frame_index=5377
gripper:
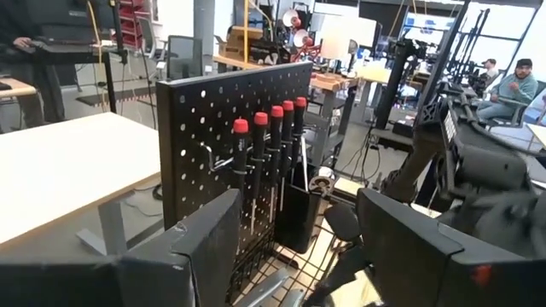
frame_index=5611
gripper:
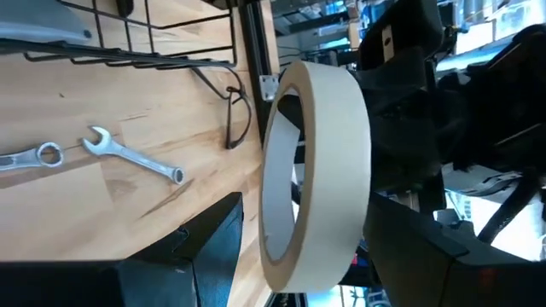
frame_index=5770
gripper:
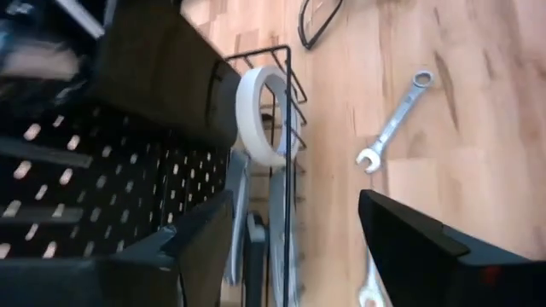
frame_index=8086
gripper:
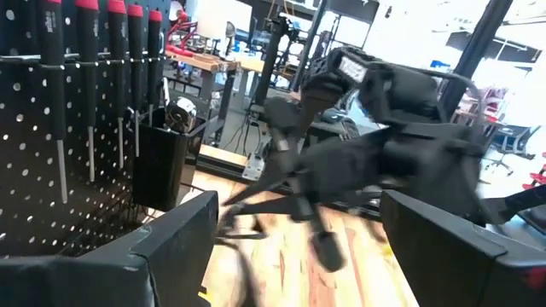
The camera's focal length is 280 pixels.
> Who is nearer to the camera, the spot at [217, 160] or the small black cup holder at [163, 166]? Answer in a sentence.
The small black cup holder at [163, 166] is the nearer one.
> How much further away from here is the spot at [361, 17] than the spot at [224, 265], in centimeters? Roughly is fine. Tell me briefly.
Around 415 cm deeper.
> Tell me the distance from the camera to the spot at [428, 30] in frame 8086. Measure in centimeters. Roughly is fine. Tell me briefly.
Maybe 462 cm.
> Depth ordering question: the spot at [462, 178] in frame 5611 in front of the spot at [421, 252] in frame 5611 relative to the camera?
no
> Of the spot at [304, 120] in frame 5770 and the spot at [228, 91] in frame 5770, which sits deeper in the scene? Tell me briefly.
the spot at [304, 120] in frame 5770
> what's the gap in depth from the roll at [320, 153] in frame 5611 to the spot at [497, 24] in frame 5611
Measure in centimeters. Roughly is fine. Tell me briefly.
Around 364 cm, I think.
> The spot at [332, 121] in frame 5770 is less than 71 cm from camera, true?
yes
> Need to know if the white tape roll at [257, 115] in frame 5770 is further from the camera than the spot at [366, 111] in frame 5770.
no
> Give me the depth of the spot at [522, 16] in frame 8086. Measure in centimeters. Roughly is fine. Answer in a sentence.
That's 425 cm.
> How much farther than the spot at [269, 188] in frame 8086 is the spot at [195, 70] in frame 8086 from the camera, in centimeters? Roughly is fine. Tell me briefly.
Something like 211 cm.
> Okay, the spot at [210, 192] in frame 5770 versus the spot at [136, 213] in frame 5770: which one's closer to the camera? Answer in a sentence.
The spot at [136, 213] in frame 5770 sits closer.
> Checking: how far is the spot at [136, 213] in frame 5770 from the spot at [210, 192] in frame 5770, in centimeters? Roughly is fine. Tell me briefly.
approx 10 cm
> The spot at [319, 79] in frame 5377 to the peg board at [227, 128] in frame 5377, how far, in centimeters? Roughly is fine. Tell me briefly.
roughly 198 cm
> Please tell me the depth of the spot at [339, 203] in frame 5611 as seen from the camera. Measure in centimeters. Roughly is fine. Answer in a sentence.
It's 8 cm away.
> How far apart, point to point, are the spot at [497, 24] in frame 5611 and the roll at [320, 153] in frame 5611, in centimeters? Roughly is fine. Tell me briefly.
About 506 cm apart.
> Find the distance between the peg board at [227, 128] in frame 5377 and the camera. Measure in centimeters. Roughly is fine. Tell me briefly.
About 29 cm.
